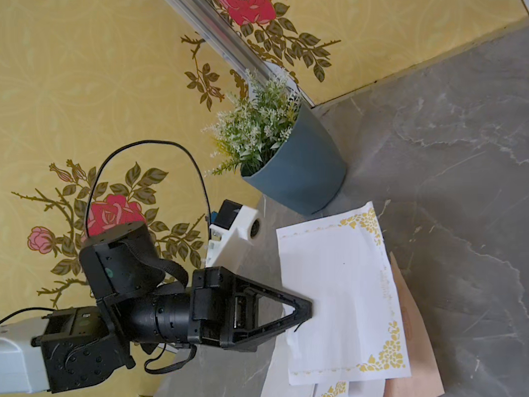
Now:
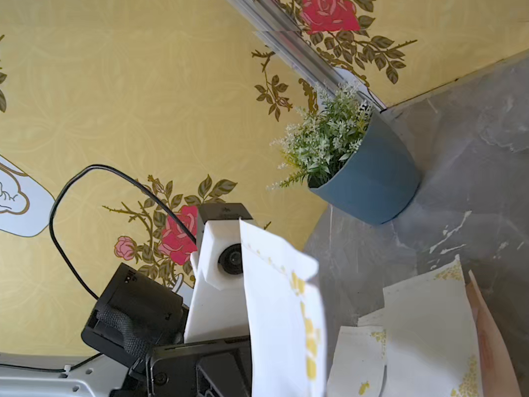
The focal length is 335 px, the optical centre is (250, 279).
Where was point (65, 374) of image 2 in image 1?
moved
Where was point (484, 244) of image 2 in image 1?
[402, 229]
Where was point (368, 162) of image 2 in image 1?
[298, 152]
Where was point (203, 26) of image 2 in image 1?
[127, 2]
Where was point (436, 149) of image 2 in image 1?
[358, 144]
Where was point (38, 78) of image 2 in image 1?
out of view
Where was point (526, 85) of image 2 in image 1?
[432, 88]
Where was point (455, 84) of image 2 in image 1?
[373, 85]
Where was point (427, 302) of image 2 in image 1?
hidden
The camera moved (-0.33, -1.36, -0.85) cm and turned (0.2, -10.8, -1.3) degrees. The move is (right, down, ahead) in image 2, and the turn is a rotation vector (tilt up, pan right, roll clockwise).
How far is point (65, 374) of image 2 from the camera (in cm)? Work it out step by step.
Match in image 1: it moved, so can't triangulate
Depth by eye ≈ 29.1 cm
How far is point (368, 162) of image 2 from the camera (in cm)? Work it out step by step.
Match in image 1: (298, 152)
Lens distortion: small, but non-square pixels can throw off triangulation
Depth by eye ≈ 43.9 cm
